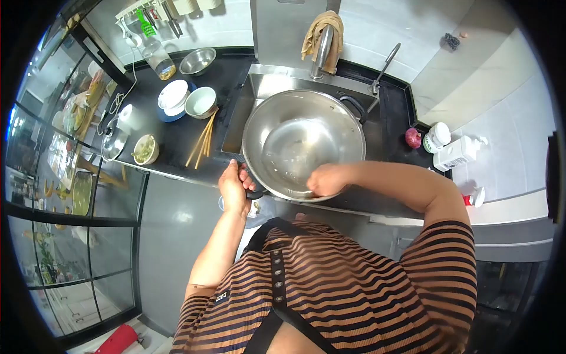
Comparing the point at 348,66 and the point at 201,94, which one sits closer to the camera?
the point at 201,94

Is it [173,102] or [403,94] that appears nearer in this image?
[173,102]

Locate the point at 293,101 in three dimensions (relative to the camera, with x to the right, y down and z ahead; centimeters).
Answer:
(2.6, -19.1, 43.0)

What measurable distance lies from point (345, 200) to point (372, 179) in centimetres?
29.4

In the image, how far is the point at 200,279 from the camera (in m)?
0.291

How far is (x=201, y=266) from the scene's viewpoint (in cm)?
29.7

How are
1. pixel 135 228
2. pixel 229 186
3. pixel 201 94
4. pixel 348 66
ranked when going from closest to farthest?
pixel 229 186 < pixel 201 94 < pixel 348 66 < pixel 135 228

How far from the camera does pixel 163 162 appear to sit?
577mm

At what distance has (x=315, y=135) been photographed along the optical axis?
1.614ft

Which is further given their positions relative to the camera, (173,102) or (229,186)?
(173,102)

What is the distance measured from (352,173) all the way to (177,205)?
1.329 m

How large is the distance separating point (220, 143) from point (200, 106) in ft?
0.527

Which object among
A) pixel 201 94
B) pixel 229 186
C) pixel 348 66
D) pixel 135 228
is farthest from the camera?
pixel 135 228

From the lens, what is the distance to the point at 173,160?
57.0 cm

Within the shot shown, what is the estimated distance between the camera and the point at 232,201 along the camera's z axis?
31.9 cm

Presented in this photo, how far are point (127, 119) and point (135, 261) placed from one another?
1345mm

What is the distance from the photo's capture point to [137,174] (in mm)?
1203

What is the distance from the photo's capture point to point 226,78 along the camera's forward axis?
637 millimetres

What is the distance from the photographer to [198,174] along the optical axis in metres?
0.562

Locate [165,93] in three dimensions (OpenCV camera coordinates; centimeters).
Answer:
(-47.8, -34.0, 56.6)

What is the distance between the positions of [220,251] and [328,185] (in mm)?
241

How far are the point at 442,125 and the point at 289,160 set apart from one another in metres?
0.591

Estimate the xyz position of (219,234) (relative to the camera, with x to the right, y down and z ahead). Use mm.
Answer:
(-120, 106, 315)
